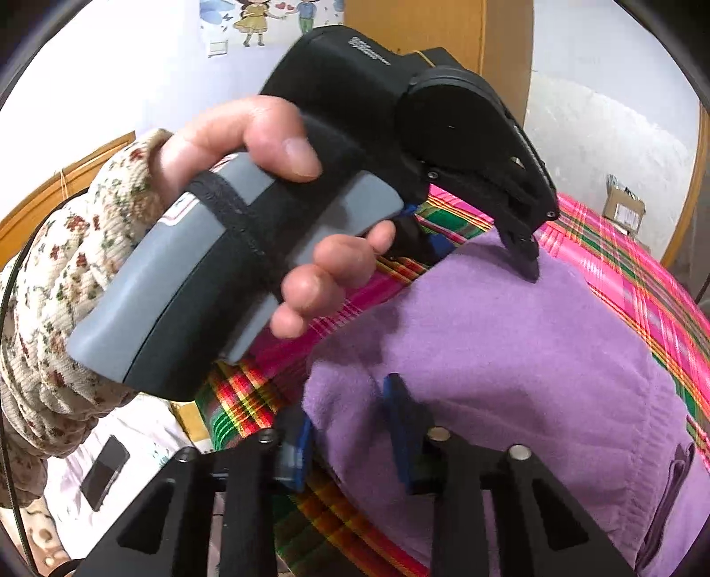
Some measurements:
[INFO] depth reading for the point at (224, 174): 66 mm
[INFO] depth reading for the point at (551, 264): 153 mm
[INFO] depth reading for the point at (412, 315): 142 mm
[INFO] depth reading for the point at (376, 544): 83 mm
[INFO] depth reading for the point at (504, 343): 124 mm
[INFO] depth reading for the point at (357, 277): 87 mm
